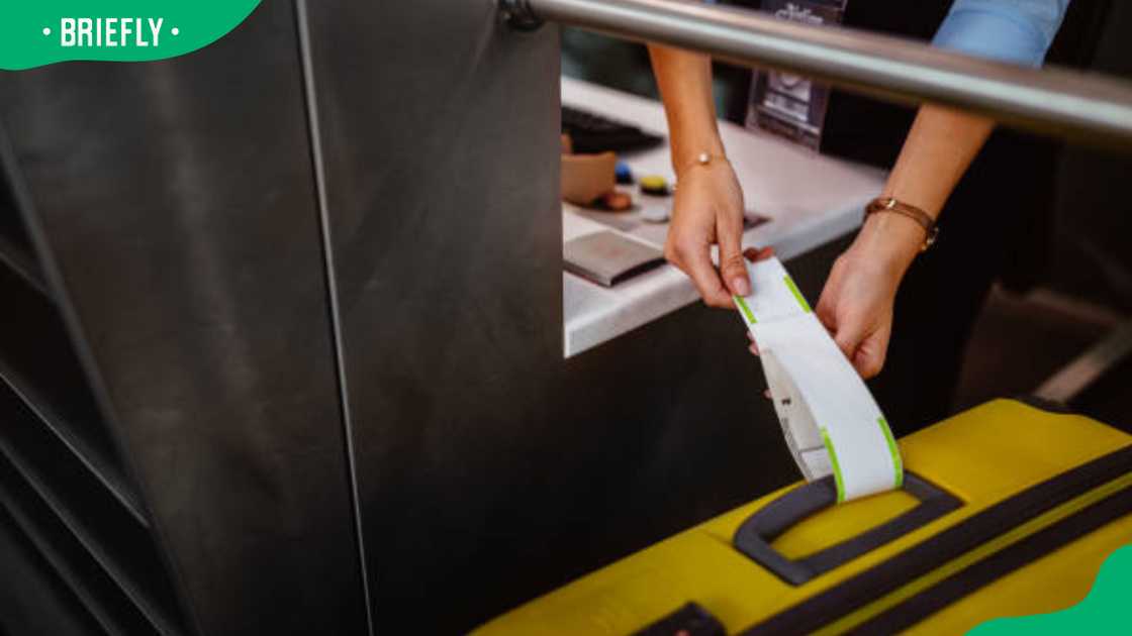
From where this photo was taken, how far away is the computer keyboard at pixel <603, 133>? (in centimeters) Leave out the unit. 171.9
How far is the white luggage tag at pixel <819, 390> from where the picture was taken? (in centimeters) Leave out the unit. 118.9
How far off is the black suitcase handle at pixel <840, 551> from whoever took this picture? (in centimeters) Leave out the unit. 114.3
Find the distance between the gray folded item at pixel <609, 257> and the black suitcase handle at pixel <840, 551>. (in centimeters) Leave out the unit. 40.7
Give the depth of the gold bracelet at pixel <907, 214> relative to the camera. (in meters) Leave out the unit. 1.423
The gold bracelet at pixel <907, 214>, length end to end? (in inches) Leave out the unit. 2.9
